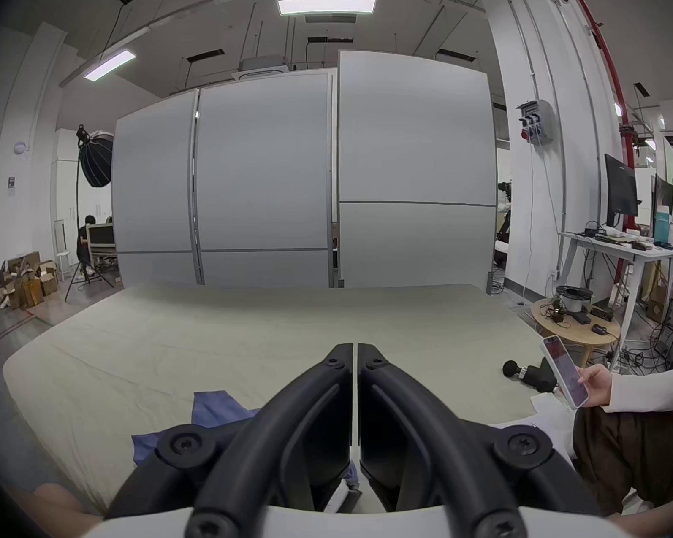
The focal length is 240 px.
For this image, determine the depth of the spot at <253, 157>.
That's 141.4 centimeters.

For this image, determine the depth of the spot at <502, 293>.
That's 208.4 centimeters.

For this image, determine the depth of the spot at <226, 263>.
That's 160.3 centimeters.

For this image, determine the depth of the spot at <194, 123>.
That's 133.0 centimeters.

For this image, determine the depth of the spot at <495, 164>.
That's 140.2 centimeters.

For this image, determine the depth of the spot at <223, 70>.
That's 519.3 centimeters.

